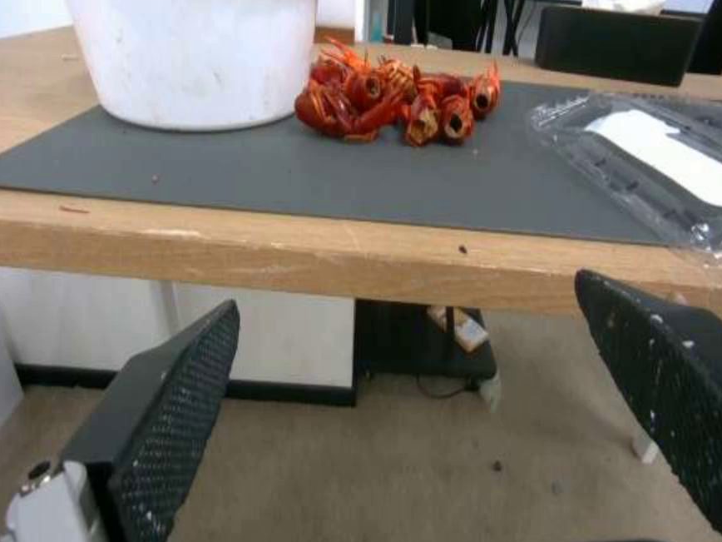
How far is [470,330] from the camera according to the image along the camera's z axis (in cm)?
126.7

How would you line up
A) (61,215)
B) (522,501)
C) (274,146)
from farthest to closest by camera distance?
(522,501) > (274,146) > (61,215)

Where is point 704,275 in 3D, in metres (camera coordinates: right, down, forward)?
(0.189, 0.002, 0.215)

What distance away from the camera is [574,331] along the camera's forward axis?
1.46 meters

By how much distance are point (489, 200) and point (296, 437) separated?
0.94 meters

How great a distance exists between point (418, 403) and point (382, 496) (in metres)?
0.27

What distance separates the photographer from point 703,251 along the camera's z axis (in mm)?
231

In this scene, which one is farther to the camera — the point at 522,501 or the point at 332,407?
the point at 332,407

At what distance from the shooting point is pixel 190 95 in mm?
306

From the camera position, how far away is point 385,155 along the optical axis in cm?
31.1

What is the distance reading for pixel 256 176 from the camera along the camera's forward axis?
0.882ft

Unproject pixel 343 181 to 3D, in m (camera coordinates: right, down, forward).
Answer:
(-0.011, -0.046, 0.273)

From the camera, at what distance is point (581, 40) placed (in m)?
0.66

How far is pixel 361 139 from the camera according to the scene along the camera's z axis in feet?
1.08

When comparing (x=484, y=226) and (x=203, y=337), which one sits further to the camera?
(x=484, y=226)

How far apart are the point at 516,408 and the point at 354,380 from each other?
482 millimetres

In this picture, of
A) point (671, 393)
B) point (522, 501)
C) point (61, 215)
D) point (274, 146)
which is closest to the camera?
point (671, 393)

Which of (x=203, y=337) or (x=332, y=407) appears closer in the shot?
(x=203, y=337)

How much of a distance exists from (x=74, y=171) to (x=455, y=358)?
1104mm

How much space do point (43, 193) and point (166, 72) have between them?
0.344 ft

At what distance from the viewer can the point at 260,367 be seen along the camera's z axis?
115.0cm

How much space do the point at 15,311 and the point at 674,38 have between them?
1.55 metres

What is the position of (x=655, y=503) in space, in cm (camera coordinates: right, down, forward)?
(75.2, 44.5, 101.0)
